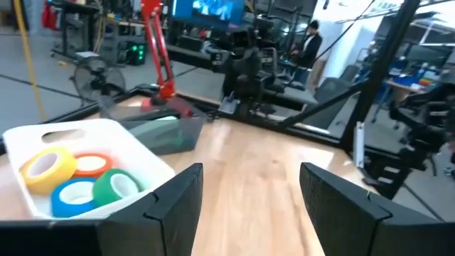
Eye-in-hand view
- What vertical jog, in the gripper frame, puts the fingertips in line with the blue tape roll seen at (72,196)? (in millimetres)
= down 128
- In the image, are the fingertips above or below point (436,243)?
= above
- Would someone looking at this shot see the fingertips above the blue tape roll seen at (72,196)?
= yes
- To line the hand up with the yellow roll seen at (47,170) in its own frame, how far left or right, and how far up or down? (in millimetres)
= left 253; down 98
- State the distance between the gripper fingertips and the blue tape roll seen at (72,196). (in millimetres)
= 296
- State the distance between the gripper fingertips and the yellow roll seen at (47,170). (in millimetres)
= 320
